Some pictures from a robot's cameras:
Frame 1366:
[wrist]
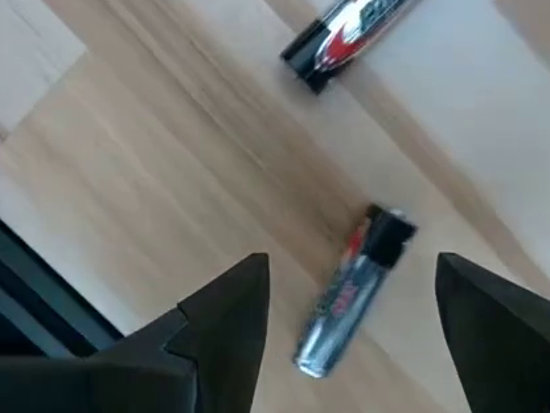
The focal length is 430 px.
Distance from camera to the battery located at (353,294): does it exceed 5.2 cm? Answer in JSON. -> {"answer": true}
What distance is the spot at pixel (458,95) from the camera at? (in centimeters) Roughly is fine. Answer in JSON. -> {"answer_cm": 11}
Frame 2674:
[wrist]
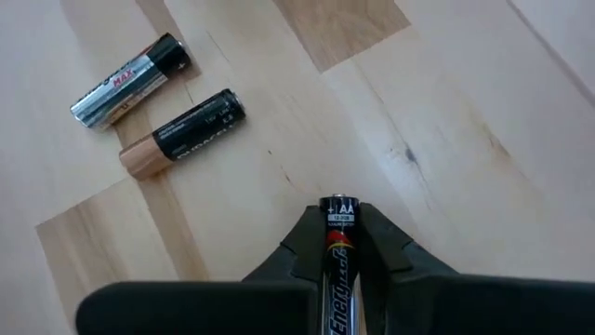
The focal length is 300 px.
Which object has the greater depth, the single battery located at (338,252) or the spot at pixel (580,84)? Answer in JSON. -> {"answer": "spot at pixel (580,84)"}
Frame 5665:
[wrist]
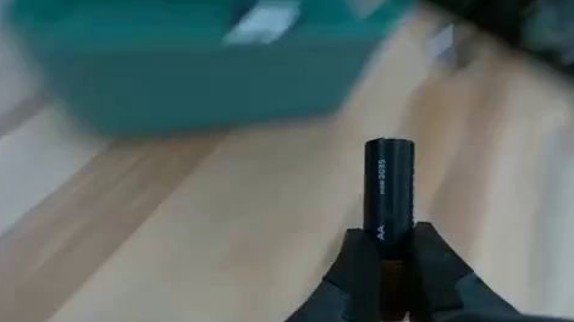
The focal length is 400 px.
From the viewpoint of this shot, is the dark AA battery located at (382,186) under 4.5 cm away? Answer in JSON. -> {"answer": false}
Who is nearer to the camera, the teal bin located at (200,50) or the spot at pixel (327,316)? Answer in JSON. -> {"answer": "spot at pixel (327,316)"}
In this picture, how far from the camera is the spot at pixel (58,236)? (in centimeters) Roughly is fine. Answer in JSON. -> {"answer_cm": 20}
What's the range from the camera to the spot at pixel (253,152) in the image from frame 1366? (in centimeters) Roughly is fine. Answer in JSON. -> {"answer_cm": 12}
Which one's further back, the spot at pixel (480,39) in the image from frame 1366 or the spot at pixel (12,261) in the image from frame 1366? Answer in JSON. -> {"answer": "spot at pixel (12,261) in the image from frame 1366"}
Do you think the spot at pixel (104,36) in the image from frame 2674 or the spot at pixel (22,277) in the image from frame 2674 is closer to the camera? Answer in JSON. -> {"answer": "spot at pixel (22,277) in the image from frame 2674"}
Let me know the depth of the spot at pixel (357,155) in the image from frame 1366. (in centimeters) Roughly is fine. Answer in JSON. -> {"answer_cm": 12}
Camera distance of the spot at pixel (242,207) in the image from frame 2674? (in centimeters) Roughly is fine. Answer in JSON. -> {"answer_cm": 12}
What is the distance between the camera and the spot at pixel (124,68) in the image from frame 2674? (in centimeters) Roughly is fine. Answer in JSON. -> {"answer_cm": 12}
